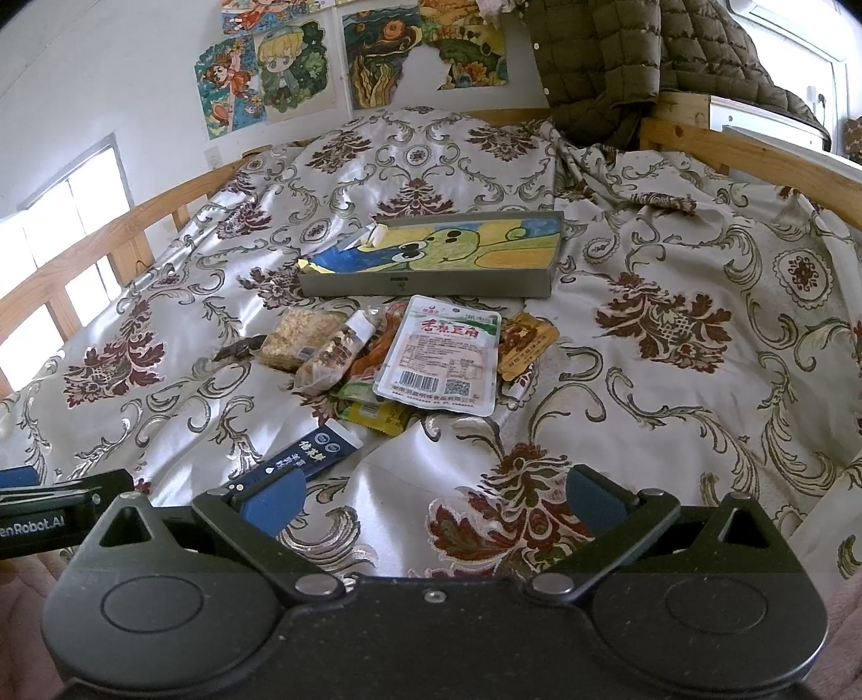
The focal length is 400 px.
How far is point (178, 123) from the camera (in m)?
1.085
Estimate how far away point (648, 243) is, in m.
0.476
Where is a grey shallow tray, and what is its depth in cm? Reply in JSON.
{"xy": [431, 286], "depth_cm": 48.2}
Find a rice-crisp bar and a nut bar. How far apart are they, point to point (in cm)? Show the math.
Rice-crisp bar: pixel (299, 337), depth ≈ 42.9 cm
Nut bar: pixel (337, 358), depth ≈ 36.4 cm
Offset in the image plane ≈ 6.6 cm
Depth offset = 42.9 - 36.4 = 6.5 cm
Total distance = √(offset in the image plane² + depth offset²) = √(6.6² + 6.5²) = 9.3 cm
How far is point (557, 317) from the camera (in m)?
0.425
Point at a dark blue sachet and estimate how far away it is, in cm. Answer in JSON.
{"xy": [313, 455], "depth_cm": 30.6}
